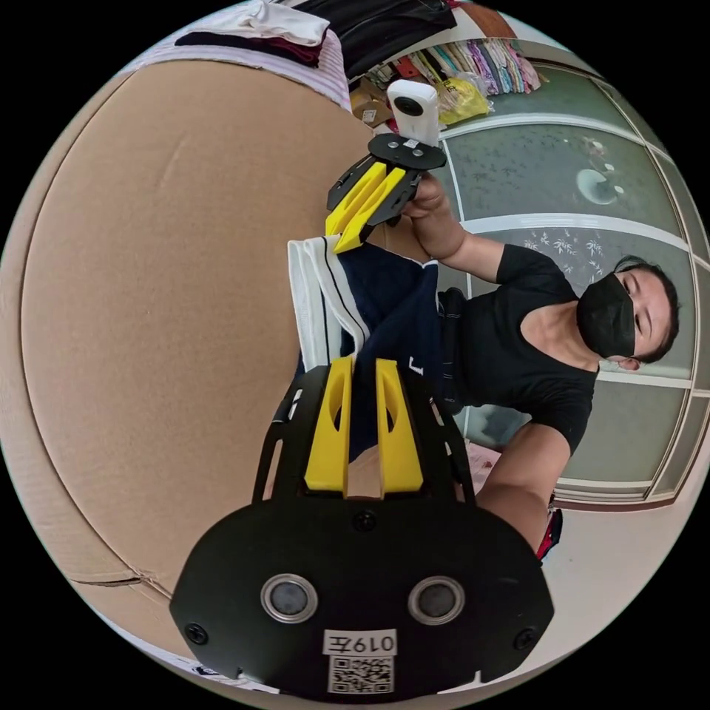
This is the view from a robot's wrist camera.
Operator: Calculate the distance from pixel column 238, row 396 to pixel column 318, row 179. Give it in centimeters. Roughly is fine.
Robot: The distance is about 38 cm.
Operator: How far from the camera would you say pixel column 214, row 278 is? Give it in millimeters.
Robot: It's 201 mm away.
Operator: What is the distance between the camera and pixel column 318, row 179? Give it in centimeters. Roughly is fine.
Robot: Roughly 28 cm from the viewpoint.
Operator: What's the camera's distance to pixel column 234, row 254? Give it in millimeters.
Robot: I'd estimate 212 mm.
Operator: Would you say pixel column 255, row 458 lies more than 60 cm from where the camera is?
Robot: Nope.
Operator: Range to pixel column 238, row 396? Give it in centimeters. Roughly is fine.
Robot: Around 24 cm.
